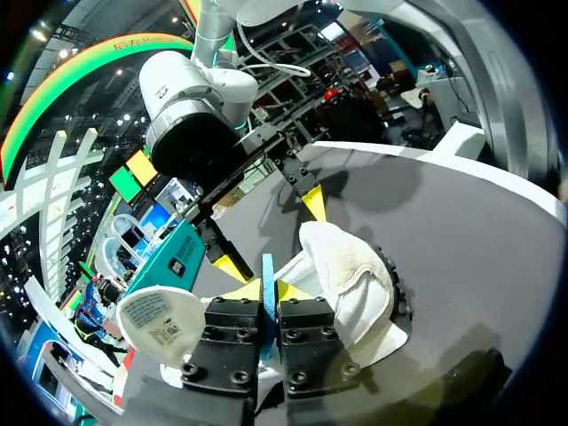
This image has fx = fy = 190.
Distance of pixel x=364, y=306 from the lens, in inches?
3.4 inches
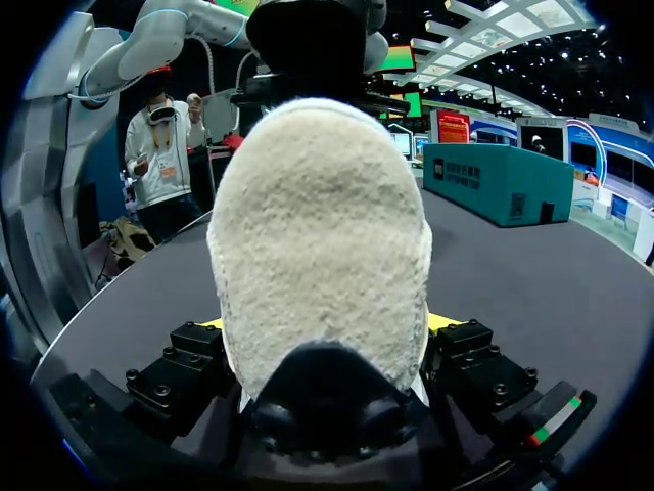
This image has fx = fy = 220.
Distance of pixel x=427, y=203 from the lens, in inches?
17.6 inches
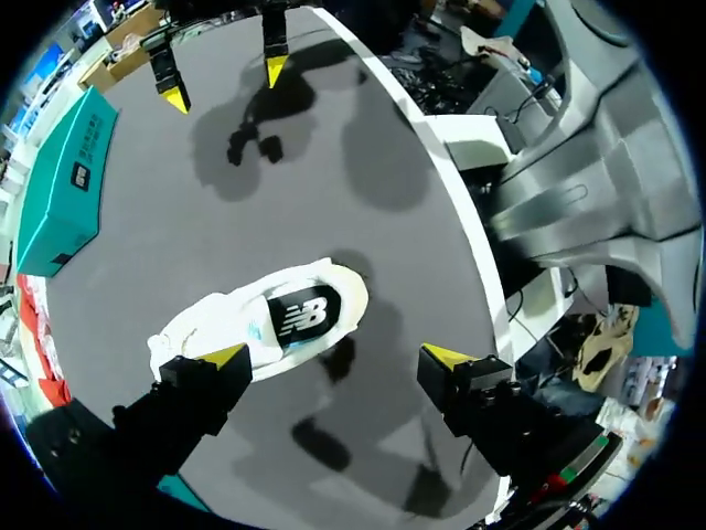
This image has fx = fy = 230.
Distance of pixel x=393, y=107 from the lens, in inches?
13.5 inches
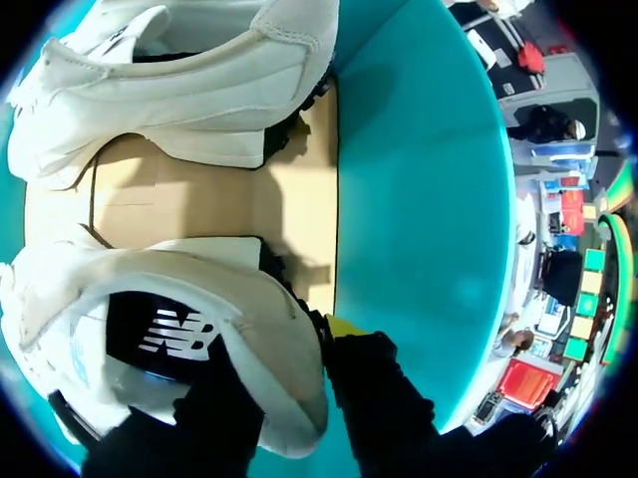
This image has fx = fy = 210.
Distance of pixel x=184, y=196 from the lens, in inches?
5.1 inches
